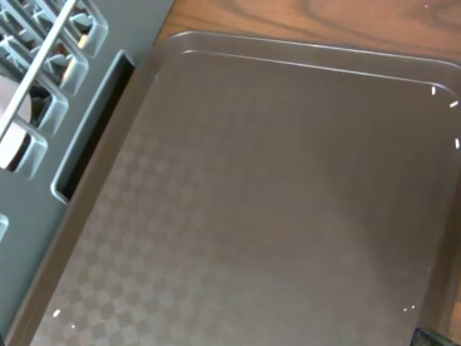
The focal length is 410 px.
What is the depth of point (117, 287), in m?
0.335
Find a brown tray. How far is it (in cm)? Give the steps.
Position in the image: (252, 265)
Endpoints: (61, 229), (458, 277)
Span in the image = sqrt((458 - 61)^2 + (277 - 229)^2) = 400 px
Physical span ≈ 30.9 cm
Distance = focal length * physical span / span in the image = 410 * 30.9 / 400 = 31.7 cm
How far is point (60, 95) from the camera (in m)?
0.338
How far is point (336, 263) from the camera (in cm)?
28.8
